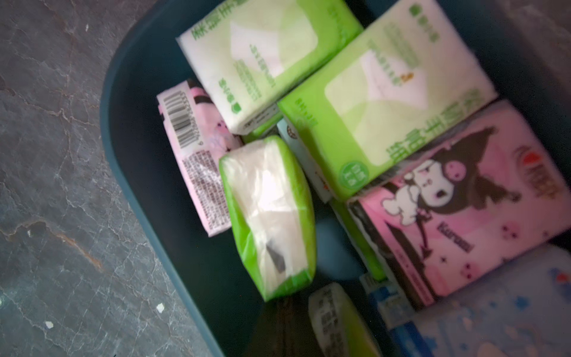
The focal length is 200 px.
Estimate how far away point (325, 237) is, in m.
0.14
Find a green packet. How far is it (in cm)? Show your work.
Position in the image: (405, 82)
Edges: (349, 44), (420, 147)
Apparent size = sqrt((420 - 349)^2 + (147 - 44)^2) = 125 px
True size ≈ 5.0 cm
Distance = focal length * true size / apparent size = 200 * 5.0 / 125 = 8.0 cm
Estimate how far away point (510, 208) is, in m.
0.08
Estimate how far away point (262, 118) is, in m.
0.10
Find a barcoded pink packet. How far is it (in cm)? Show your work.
Position in the image: (201, 139)
Edges: (178, 166), (241, 141)
Apparent size = sqrt((241 - 178)^2 + (166 - 141)^2) = 68 px
True size ≈ 3.4 cm
Distance = focal length * true size / apparent size = 200 * 3.4 / 68 = 10.0 cm
